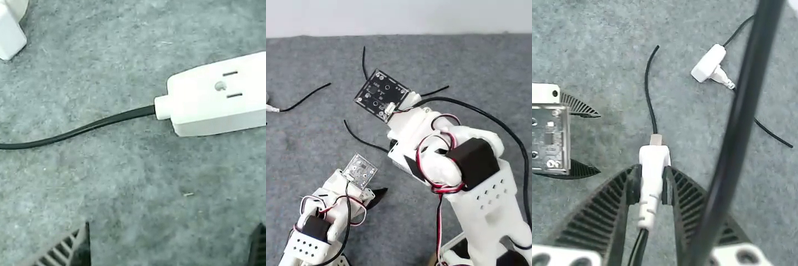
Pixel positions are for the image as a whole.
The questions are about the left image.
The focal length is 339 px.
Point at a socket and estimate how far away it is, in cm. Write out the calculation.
Location: (223, 95)
Edges: (210, 64), (226, 132)
Apparent size = sqrt((226 - 210)^2 + (132 - 64)^2) = 70 px
Physical size ≈ 3.3 cm
Depth = focal length * physical size / apparent size = 339 * 3.3 / 70 = 16.0 cm
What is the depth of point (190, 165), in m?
0.165
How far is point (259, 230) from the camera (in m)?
0.112
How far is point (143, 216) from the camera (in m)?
0.161
